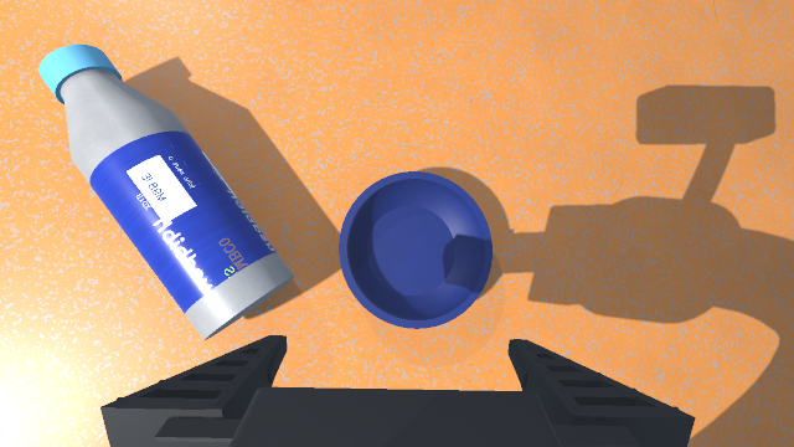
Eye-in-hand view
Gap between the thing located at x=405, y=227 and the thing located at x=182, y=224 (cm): 2.4
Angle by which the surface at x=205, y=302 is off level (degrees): 24
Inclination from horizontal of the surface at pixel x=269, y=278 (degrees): 43
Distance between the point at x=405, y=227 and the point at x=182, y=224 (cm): 11.6
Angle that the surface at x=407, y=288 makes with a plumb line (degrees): 89
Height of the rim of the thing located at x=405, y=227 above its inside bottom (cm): 1.7
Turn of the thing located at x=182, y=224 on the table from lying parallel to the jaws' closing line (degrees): 52
